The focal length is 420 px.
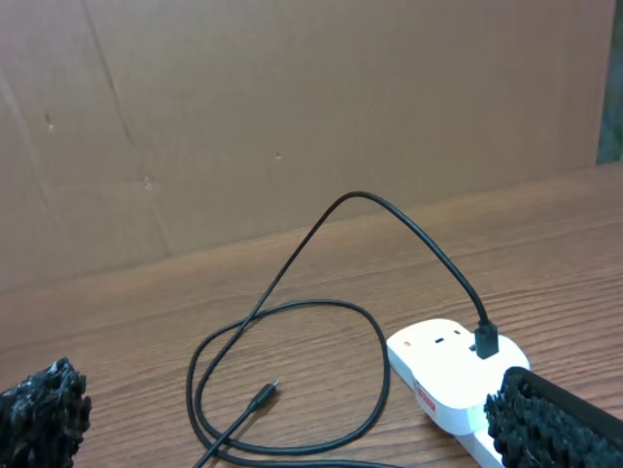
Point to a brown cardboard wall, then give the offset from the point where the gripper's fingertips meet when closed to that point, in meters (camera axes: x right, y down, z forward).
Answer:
(144, 130), offset (-0.225, -0.176, 0.474)

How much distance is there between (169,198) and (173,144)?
0.08 m

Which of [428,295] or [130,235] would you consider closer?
[428,295]

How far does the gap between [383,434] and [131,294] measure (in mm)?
390

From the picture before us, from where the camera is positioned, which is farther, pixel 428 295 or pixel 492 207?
pixel 492 207

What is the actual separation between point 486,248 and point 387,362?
0.703 feet

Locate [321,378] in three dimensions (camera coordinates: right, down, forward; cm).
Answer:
(0.8, 12.2, 35.5)

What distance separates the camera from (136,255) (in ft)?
2.09

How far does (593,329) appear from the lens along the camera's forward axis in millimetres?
351

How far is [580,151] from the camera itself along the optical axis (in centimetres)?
64.9

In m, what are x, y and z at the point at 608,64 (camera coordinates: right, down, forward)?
(0.416, -0.238, 0.600)

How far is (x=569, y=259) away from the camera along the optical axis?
17.55 inches

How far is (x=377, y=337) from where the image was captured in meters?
0.39

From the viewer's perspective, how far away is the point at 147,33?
1.716 feet

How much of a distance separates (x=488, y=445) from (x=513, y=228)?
13.32 inches

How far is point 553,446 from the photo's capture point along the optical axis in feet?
0.26

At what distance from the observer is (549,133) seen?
0.63m

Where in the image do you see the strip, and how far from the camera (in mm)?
[443, 364], 274 mm

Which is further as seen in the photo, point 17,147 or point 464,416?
point 17,147
